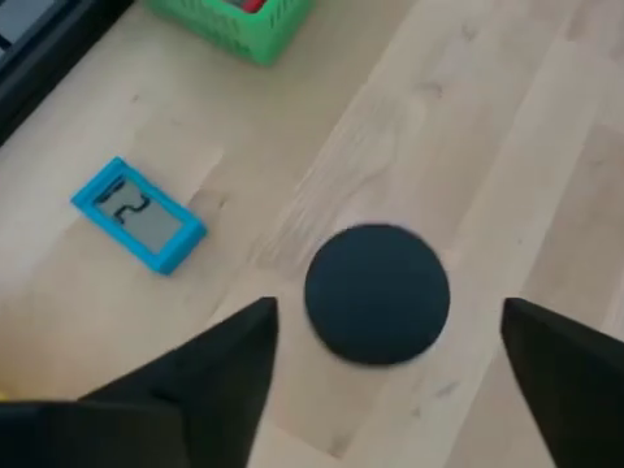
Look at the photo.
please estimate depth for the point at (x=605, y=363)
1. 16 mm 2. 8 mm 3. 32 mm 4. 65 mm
4
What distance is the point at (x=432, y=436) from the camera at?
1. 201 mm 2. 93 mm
1
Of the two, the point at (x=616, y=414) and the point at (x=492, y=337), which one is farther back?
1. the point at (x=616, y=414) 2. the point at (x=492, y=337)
2
